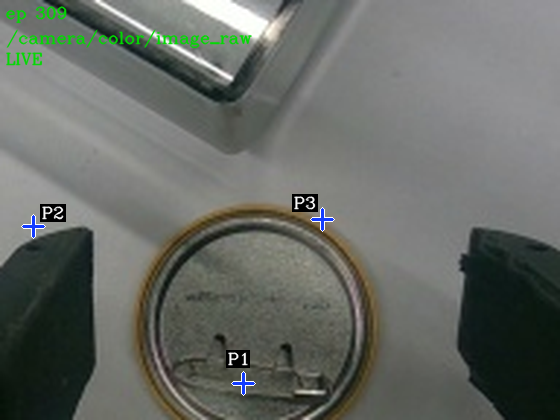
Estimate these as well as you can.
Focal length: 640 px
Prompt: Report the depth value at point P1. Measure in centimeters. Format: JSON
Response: {"value_cm": 11.5}

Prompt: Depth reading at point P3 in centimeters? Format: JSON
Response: {"value_cm": 12.1}

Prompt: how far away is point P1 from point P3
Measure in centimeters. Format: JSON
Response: {"value_cm": 3.4}

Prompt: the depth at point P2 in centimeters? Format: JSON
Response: {"value_cm": 11.8}

